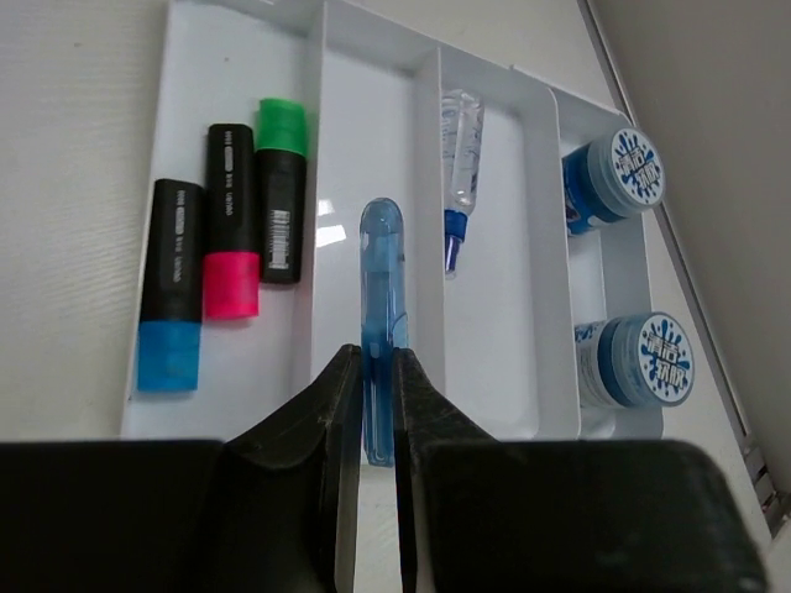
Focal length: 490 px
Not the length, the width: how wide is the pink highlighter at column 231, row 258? 2cm
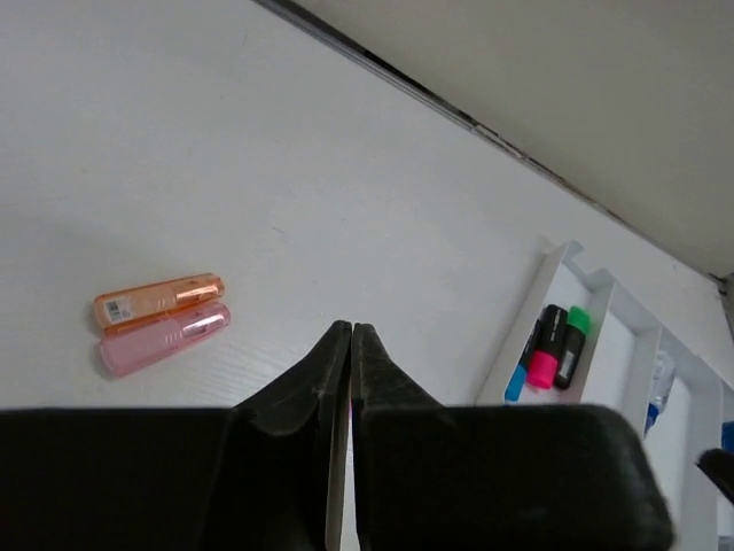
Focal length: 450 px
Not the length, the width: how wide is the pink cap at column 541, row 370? 3cm
